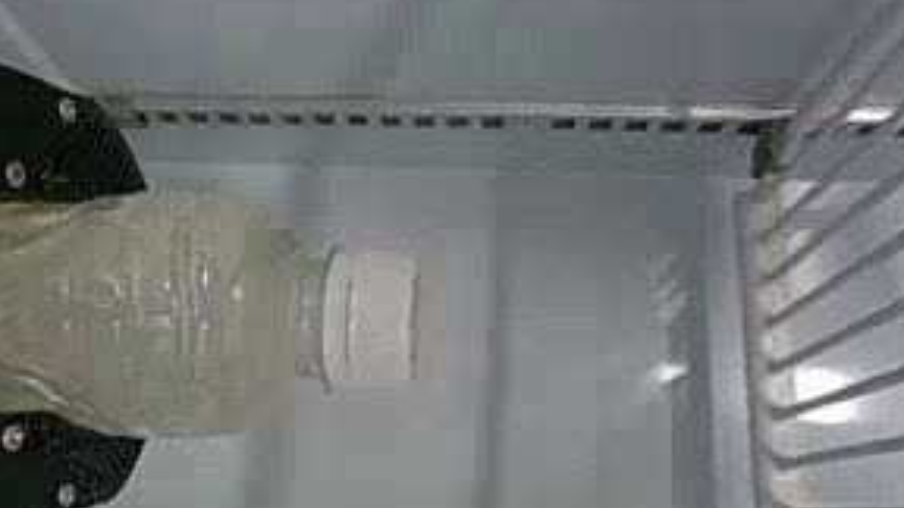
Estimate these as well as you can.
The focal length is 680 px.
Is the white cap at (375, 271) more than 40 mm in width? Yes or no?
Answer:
no
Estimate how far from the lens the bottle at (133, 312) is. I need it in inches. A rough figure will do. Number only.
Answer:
5
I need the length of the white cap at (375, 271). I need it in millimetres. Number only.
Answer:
28
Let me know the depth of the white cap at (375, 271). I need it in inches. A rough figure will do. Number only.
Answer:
5
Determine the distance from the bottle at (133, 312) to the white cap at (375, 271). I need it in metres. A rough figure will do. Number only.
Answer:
0.05
